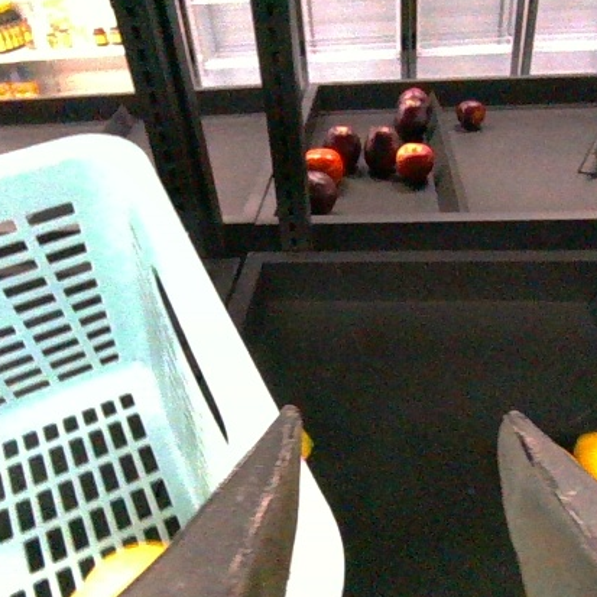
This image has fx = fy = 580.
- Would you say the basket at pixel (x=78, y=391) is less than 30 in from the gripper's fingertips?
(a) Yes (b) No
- a
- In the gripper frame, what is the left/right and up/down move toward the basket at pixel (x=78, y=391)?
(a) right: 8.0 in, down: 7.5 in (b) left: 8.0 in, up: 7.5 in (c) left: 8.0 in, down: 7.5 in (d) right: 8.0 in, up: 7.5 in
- c
